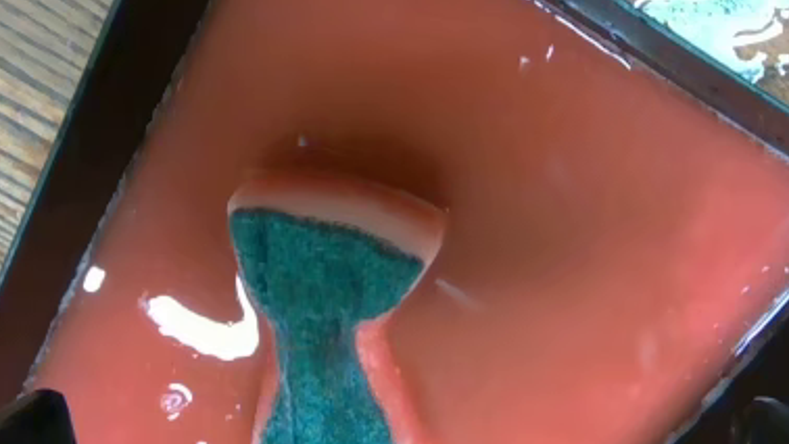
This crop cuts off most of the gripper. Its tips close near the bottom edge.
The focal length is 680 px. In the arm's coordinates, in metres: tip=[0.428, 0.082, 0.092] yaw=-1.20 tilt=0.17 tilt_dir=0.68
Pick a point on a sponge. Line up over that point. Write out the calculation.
Sponge: at (339, 238)
Where the gripper would land: (414, 246)
Error right in the picture ≈ -0.017 m
Error up in the picture ≈ 0.002 m
Picture right, in the arm's axes = (cos(yaw), sin(yaw)) = (cos(-1.20), sin(-1.20)) = (0.362, -0.932)
Picture up, in the arm's axes = (-sin(yaw), cos(yaw)) = (0.932, 0.362)
Move = error right · picture right + error up · picture up = -0.017 · (0.362, -0.932) + 0.002 · (0.932, 0.362) = (-0.004, 0.017) m
Goal = tip + move = (0.428, 0.082) + (-0.004, 0.017) = (0.424, 0.099) m
Length of the move = √((-0.004)² + 0.017²) = 0.017 m
Lined up already (within 0.02 m)? 0.017 < 0.02, so yes
